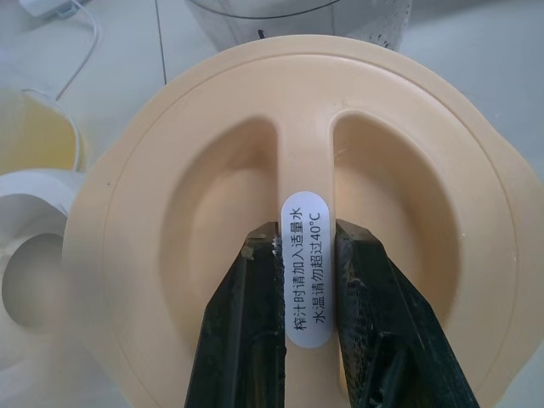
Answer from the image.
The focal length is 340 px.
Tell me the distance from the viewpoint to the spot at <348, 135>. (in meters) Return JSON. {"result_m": 0.11}
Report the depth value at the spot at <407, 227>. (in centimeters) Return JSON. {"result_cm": 11}
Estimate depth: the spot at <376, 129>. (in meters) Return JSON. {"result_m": 0.10}
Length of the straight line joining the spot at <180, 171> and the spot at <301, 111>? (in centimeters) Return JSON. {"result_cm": 4}
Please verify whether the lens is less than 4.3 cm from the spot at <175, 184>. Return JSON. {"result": false}
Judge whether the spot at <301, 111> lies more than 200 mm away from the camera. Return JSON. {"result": false}
